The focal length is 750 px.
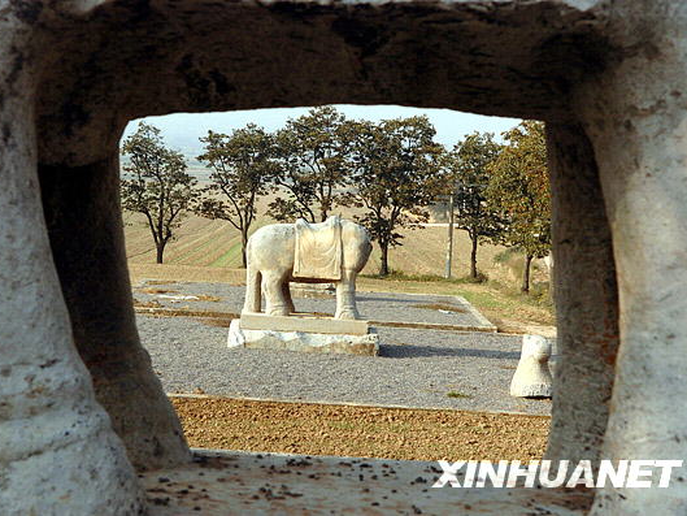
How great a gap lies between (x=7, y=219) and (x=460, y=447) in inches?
206

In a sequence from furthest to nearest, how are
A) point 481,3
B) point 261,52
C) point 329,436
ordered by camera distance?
point 329,436 > point 261,52 > point 481,3

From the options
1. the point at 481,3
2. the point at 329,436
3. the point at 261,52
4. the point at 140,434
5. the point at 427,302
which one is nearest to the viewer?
the point at 481,3

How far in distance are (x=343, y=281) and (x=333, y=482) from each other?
880 cm

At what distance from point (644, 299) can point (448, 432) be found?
5.10 metres

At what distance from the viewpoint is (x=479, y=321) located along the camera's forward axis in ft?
52.2

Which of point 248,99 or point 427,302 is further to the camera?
point 427,302

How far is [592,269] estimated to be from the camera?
3148 mm

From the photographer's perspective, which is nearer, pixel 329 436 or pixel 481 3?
pixel 481 3

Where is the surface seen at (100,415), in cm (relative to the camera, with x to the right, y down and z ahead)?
(-66, 43, 203)

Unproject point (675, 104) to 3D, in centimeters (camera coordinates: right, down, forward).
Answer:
(90, -42, 205)

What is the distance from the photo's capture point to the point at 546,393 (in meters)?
8.87

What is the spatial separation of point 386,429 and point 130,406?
12.9ft

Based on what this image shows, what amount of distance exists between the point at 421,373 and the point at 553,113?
7.63m

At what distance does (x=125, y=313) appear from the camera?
3515 mm

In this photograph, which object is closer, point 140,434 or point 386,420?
point 140,434

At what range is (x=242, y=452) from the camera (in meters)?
3.88

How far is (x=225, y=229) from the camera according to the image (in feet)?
143

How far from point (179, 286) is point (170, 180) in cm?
1203

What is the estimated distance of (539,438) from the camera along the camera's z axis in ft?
22.5

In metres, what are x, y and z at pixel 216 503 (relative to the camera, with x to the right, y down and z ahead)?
(-0.45, 0.86, 2.61)

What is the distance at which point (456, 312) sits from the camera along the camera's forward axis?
17635 millimetres

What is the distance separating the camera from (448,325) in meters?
14.5
